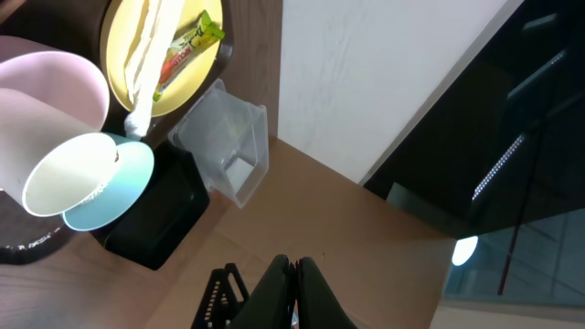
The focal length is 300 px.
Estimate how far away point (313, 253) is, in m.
1.004
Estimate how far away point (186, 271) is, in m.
0.943
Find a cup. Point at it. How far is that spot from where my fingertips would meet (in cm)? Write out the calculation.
Where the fingertips would meet: at (291, 269), depth ≈ 9.5 cm
Cup: at (58, 155), depth ≈ 21.2 cm
Forward = object depth − fingertip depth = 21.2 − 9.5 = 11.7 cm
Right of the fingertips ≈ -17.0 cm
Down from the fingertips ≈ -4.0 cm
Total distance = √(forward² + right² + down²) = √(11.7² + (-17.0)² + (-4.0)²) = 21.0 cm
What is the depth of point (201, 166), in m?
0.567
